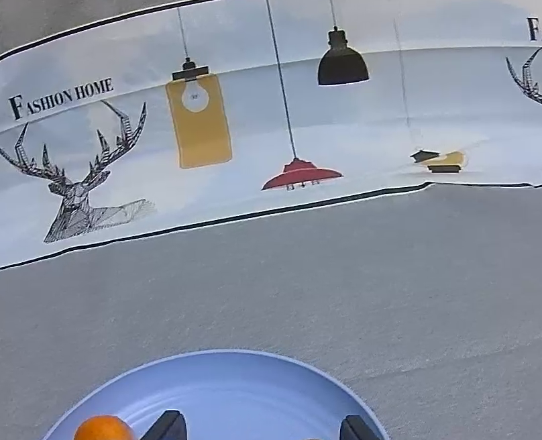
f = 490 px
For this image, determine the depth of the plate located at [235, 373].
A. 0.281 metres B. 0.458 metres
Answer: A.
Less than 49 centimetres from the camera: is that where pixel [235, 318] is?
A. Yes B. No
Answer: A.
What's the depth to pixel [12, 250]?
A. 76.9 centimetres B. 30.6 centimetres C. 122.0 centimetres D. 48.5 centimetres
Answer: D.
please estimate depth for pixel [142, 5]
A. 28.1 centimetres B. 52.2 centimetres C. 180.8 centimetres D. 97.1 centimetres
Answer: B.
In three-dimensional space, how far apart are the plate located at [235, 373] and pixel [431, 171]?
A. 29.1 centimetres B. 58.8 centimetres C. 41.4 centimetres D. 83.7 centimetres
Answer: A.
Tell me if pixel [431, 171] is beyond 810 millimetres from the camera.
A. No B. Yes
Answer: A.
